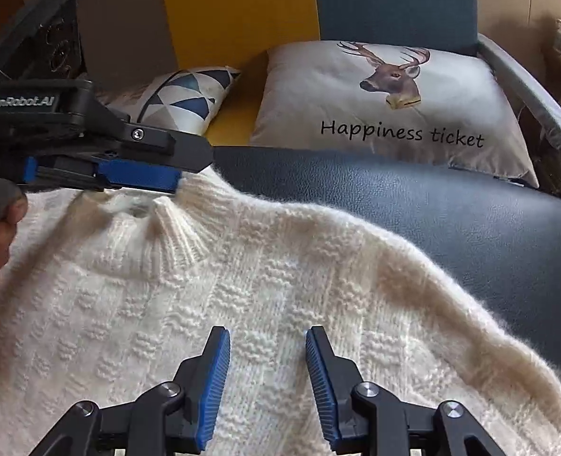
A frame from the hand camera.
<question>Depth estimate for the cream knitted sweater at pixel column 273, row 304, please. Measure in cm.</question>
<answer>14.0 cm.</answer>
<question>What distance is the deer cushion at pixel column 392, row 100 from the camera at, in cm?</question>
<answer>41.4 cm.</answer>
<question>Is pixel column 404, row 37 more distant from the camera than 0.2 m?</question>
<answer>Yes.</answer>
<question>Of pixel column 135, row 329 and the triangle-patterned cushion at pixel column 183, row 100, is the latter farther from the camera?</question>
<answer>Yes.</answer>
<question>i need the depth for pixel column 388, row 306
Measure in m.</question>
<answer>0.131 m.</answer>
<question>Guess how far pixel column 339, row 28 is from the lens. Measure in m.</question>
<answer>0.524 m.</answer>
